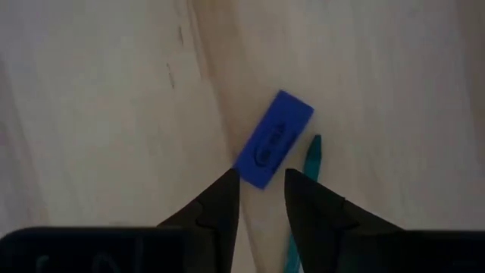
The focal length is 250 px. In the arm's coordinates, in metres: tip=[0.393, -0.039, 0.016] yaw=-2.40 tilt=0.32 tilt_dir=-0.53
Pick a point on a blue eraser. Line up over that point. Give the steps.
Blue eraser: pixel (273, 149)
Going straight down, the gripper lands at: (267, 173)
Offset right in the picture ≈ 0.003 m
Offset up in the picture ≈ 0.014 m
Picture right, in the arm's axes = (cos(yaw), sin(yaw)) = (cos(-2.40), sin(-2.40)) = (-0.737, -0.675)
Picture up, in the arm's axes = (-sin(yaw), cos(yaw)) = (0.675, -0.737)
Move = offset right × picture right + offset up × picture up = 0.003 × (-0.737, -0.675) + 0.014 × (0.675, -0.737) = (0.007, -0.012) m
Goal = tip + move = (0.393, -0.039) + (0.007, -0.012) = (0.400, -0.051) m
Distance to move = √(0.007² + (-0.012)²) = 0.014 m
Lined up before moving (within 0.02 m)? 0.014 < 0.02, so yes
